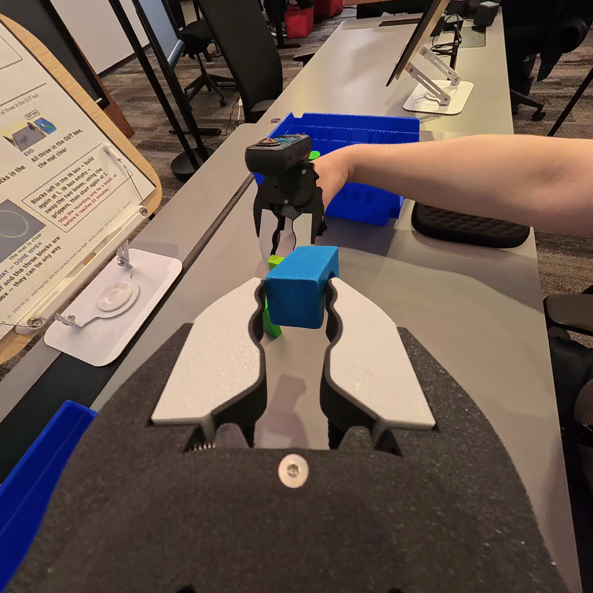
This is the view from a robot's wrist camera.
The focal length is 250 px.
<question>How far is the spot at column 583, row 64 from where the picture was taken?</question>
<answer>212.8 cm.</answer>
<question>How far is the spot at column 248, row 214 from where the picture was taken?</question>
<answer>55.3 cm.</answer>
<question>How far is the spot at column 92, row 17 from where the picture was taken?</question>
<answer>347.8 cm.</answer>
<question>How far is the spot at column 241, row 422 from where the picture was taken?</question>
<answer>7.1 cm.</answer>
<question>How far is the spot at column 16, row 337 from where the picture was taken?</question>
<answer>27.7 cm.</answer>
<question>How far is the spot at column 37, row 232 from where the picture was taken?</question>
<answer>28.6 cm.</answer>
